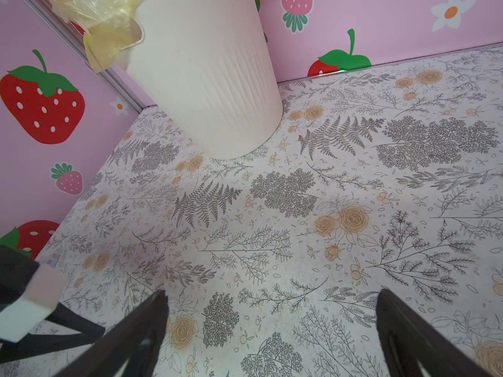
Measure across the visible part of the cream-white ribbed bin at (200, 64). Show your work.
True span ≈ 21.6 cm
Opposite edges: (143, 89), (269, 55)
Span in pixels = √((269 − 143)² + (89 − 55)²) = 131 px
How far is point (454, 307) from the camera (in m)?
0.224
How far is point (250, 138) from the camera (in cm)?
42.9
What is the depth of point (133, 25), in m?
0.250
